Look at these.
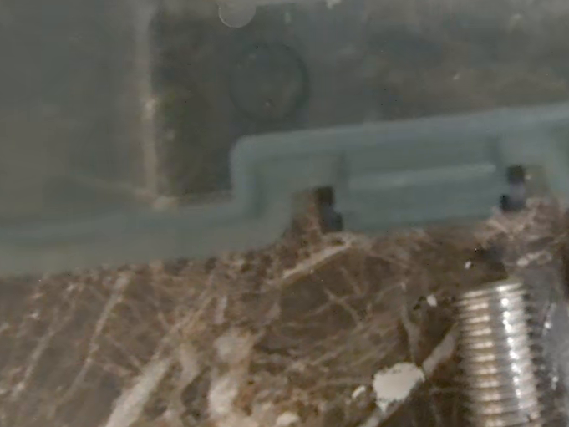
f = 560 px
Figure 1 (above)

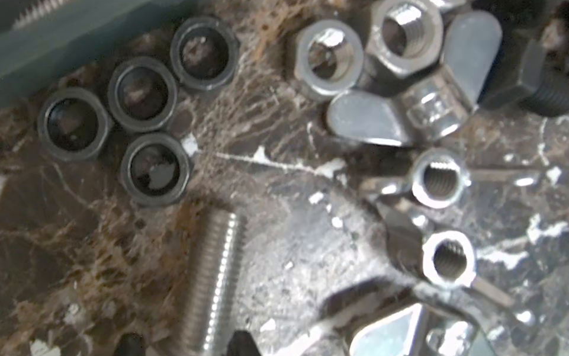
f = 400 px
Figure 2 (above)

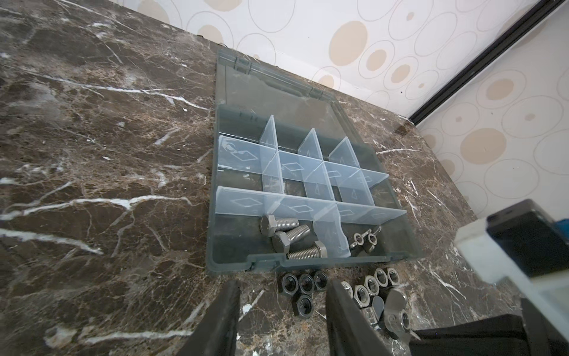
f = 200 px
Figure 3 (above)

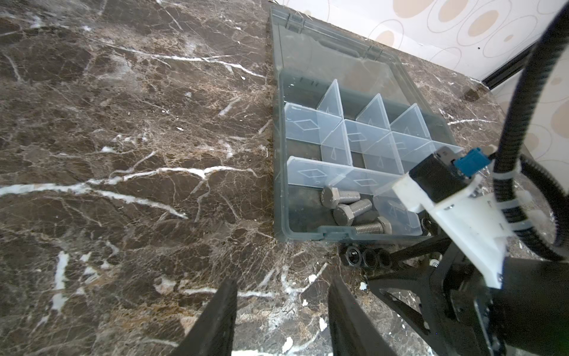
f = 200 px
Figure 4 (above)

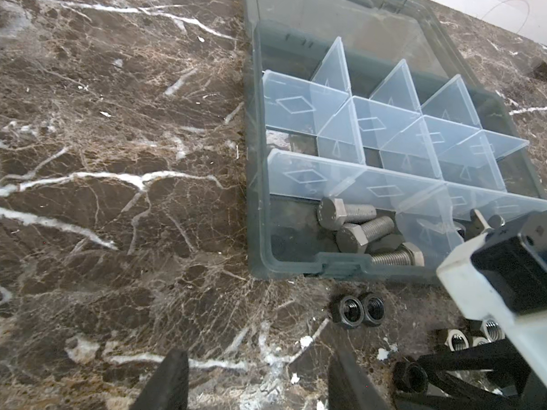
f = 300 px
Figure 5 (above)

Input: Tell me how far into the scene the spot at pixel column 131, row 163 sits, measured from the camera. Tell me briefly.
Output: The depth is 21.5cm.
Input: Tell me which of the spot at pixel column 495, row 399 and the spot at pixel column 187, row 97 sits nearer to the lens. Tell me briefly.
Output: Looks like the spot at pixel column 495, row 399.
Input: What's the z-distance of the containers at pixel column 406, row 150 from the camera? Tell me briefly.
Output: The containers at pixel column 406, row 150 sits about 28.1cm away.
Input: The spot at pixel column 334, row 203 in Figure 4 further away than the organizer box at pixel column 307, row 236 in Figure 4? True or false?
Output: True
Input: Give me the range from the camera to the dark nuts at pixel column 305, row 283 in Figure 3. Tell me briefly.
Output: It's 24.1cm away.
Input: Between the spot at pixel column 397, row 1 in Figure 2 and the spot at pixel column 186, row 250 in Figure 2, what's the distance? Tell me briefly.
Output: The distance is about 9.7cm.
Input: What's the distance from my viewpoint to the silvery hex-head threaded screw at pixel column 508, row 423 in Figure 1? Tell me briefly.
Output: Depth: 9.6cm.
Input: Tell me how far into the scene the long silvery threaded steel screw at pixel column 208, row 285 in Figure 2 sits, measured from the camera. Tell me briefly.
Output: Its depth is about 11.9cm.
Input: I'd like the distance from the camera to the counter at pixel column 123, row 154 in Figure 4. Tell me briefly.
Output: Roughly 19.9cm from the viewpoint.
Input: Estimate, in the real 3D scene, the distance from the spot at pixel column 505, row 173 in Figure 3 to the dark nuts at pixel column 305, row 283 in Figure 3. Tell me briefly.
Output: roughly 69.9cm
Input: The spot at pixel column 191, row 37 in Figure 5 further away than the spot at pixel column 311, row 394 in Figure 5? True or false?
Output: True
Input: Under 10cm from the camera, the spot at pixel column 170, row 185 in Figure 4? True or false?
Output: False
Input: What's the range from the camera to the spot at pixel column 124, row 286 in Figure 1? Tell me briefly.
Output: Roughly 11.8cm.
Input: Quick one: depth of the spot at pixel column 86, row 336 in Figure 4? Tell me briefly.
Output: Roughly 14.3cm from the viewpoint.
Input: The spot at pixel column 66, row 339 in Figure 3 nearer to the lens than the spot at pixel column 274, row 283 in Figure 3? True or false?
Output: True
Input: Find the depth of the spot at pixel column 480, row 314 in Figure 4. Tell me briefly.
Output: The spot at pixel column 480, row 314 in Figure 4 sits about 12.6cm away.
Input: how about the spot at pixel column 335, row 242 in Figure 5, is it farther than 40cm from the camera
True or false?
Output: False
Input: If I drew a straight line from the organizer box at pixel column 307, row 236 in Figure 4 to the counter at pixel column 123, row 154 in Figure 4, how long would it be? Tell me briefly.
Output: Just about 19.6cm.
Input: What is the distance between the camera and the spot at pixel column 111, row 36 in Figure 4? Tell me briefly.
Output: Approximately 24.9cm.
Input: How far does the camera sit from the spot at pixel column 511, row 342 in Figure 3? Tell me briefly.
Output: 13.2cm from the camera.
